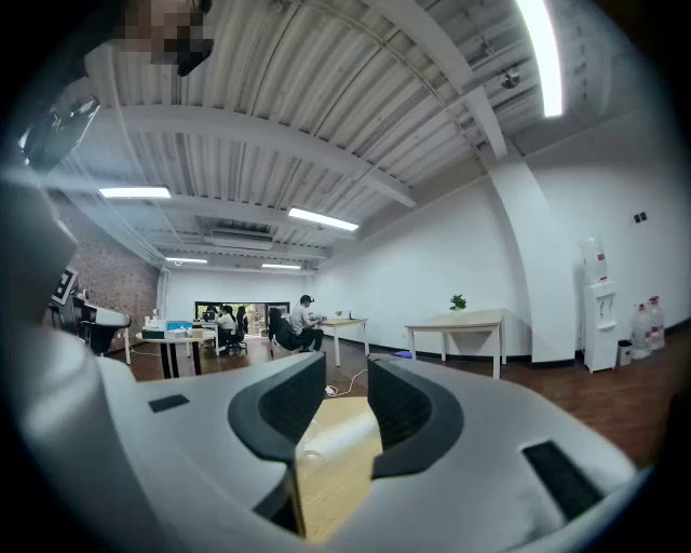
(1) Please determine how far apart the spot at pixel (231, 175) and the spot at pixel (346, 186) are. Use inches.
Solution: About 71.3 inches.
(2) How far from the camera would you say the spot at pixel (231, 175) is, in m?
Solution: About 1.925 meters.
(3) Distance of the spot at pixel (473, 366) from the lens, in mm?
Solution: About 1729 millimeters.
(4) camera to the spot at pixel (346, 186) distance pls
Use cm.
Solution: About 255.2 centimeters.
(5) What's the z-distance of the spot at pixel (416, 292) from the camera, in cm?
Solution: About 277.5 centimeters.
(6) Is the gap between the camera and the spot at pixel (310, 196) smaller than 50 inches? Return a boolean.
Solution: False
